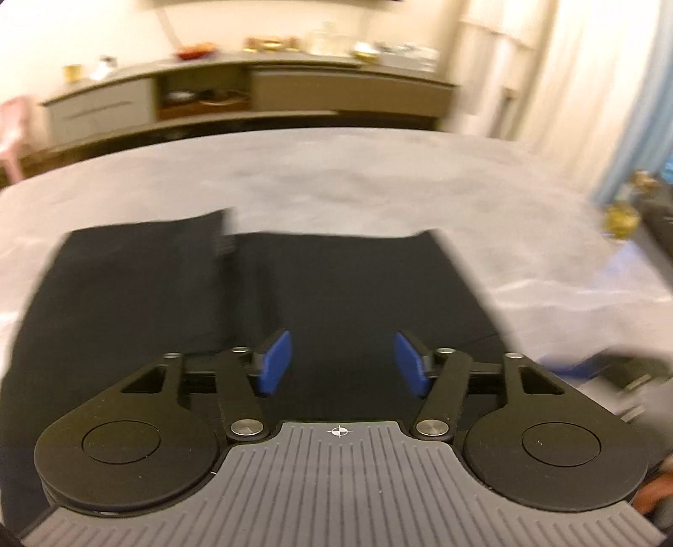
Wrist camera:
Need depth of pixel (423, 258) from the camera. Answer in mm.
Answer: 310
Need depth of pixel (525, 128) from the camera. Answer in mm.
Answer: 1777
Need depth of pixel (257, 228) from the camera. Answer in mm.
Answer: 308
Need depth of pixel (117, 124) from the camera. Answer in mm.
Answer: 1125
